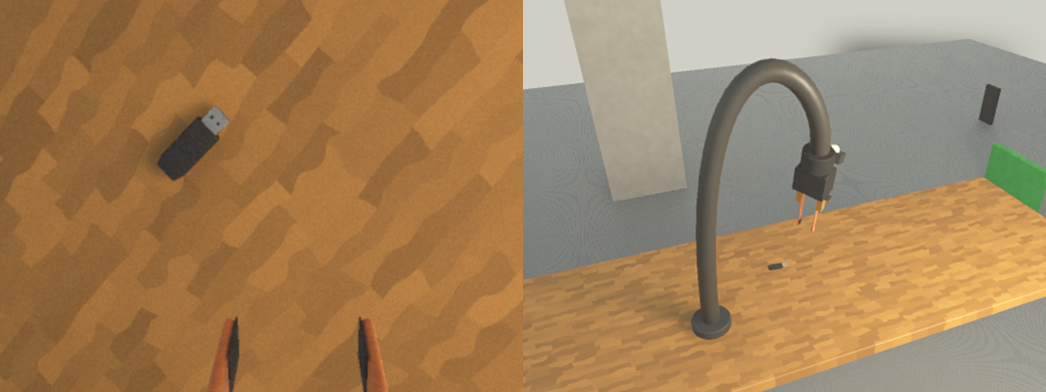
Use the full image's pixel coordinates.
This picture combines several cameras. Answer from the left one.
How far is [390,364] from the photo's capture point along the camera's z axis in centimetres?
34.7

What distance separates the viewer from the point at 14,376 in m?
0.419

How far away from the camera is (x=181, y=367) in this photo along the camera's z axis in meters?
0.383

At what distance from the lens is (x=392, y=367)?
1.138 ft

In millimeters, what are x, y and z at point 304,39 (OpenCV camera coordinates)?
(24, -85, 320)

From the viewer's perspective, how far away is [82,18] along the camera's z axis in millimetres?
349

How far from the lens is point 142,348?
15.26 inches

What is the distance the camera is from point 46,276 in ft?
1.293

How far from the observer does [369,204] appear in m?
0.330
